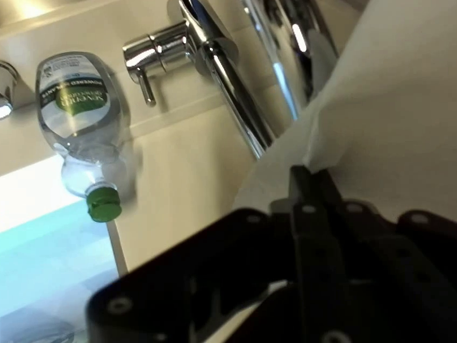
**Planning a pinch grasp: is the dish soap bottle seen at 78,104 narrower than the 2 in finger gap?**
No.

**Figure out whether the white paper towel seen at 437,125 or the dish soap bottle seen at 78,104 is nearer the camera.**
The white paper towel.

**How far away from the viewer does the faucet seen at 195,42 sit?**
17.6 in.

